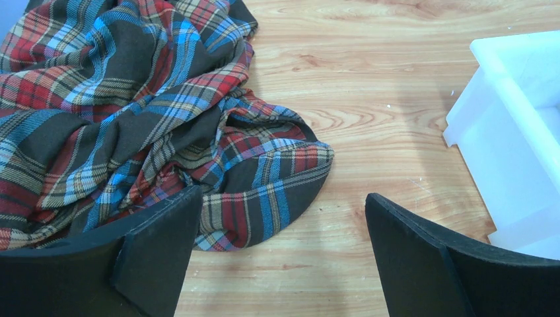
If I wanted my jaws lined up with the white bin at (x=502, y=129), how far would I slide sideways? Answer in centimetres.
Right 14.2 cm
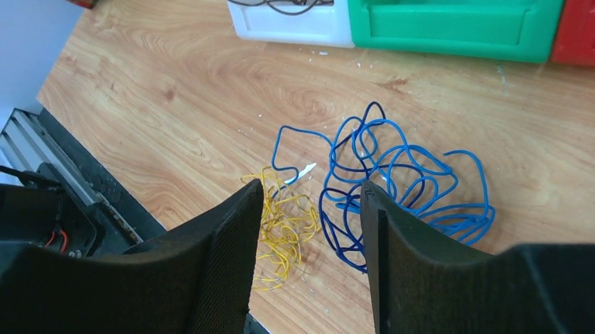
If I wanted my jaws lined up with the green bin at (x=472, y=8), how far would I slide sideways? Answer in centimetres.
Right 8.8 cm
